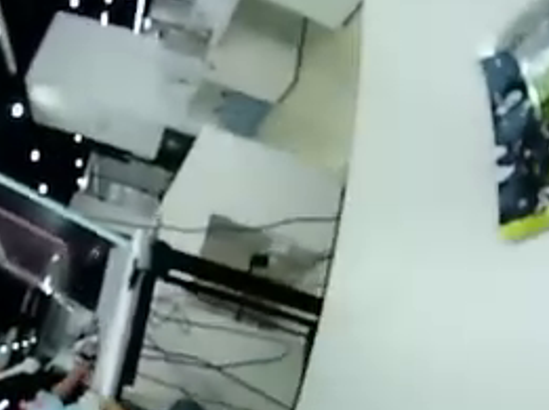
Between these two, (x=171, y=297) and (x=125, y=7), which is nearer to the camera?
(x=171, y=297)

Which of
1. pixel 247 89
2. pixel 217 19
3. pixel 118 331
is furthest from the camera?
pixel 247 89

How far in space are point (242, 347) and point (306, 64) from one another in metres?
2.49

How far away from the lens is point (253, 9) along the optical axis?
3398mm

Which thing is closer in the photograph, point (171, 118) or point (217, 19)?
point (217, 19)

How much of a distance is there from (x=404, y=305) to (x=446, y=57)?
216 mm

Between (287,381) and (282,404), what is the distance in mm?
106

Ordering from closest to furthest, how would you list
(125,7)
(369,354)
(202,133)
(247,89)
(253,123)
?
(369,354)
(202,133)
(247,89)
(253,123)
(125,7)

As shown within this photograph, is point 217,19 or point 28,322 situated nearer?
point 217,19

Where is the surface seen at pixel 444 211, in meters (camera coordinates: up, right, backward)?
(0.000, 0.127, -0.309)

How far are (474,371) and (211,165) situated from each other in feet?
6.00

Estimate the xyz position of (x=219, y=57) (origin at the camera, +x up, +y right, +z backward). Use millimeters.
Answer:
(1224, -388, -3515)

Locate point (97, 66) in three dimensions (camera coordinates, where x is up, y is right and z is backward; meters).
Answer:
(1.504, -1.728, -4.182)

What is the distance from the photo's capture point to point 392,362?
0.30 metres

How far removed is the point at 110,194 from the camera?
17.314 ft

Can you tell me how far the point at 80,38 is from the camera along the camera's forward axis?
4232mm

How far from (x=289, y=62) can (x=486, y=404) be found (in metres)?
3.62

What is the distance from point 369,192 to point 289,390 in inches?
65.51

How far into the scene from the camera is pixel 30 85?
3.96 meters

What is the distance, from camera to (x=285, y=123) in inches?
140.53

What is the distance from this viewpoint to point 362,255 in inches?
15.69

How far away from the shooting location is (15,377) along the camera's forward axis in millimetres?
1889

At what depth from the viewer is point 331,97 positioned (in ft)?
9.14
